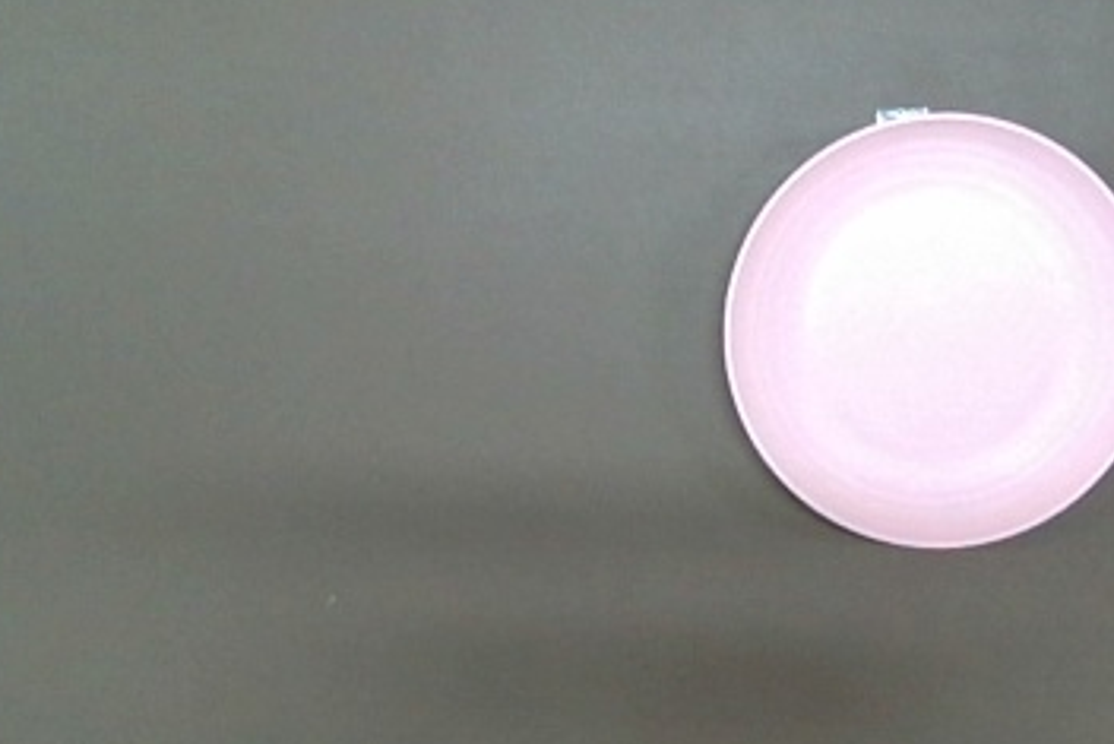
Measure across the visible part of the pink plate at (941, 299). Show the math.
True span: about 19.7 cm
Opposite edges: (941, 115), (941, 546)
Span in the image = 546 - 115 = 431 px
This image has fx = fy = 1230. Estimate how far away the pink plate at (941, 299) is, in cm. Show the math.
Distance = focal length * true span / span in the image = 1230 * 19.7 / 431 = 56.2 cm
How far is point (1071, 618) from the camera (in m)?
0.59
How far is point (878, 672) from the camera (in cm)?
59.0
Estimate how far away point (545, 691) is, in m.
0.59
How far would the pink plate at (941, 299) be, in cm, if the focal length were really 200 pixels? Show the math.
Distance = focal length * true span / span in the image = 200 * 19.7 / 431 = 9.1 cm
